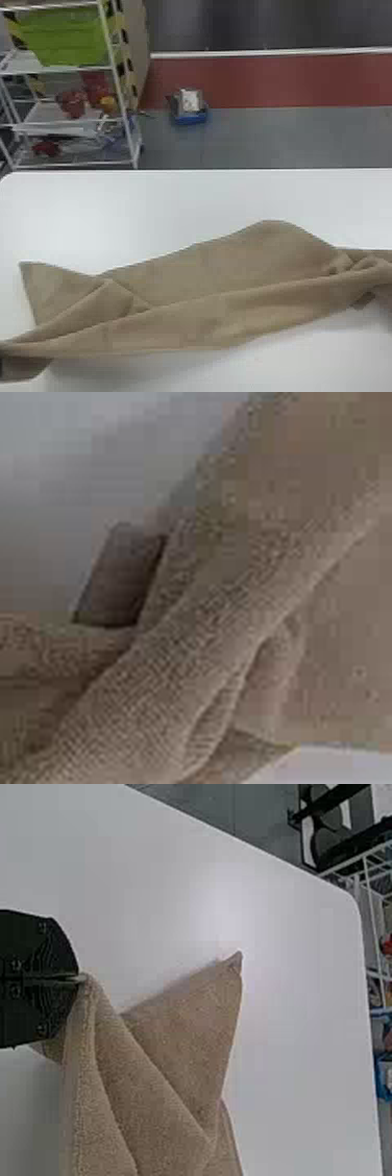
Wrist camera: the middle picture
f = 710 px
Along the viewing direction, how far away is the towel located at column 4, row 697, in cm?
24.1 cm
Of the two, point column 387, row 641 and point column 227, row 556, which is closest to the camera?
Point column 227, row 556
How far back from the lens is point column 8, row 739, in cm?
23.5 cm
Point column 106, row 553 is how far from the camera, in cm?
25.7 cm
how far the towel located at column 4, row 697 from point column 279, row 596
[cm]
10.0 cm
